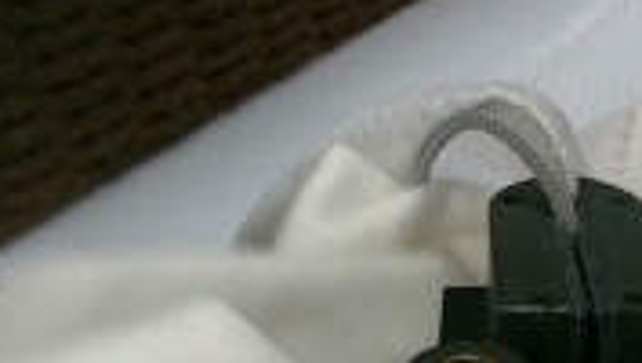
**Does the surface at (531, 343) appear closer to the camera than the surface at (542, 215) in this picture?
1) No
2) Yes**
2) Yes

**Estimate the distance between the camera and the surface at (223, 49).
1) 31 cm
2) 10 cm
3) 18 cm**
1) 31 cm

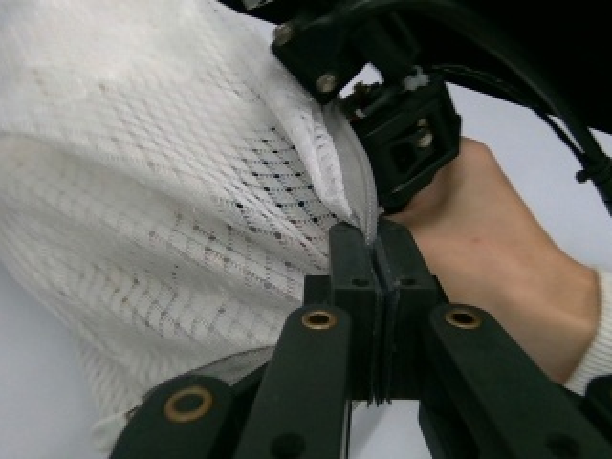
**Does the surface at (412, 362) appear closer to the camera than the surface at (528, 115) in this picture?
1) No
2) Yes**
2) Yes

**Estimate the distance between the camera and the surface at (435, 375).
1) 13 cm
2) 4 cm
3) 7 cm**
3) 7 cm

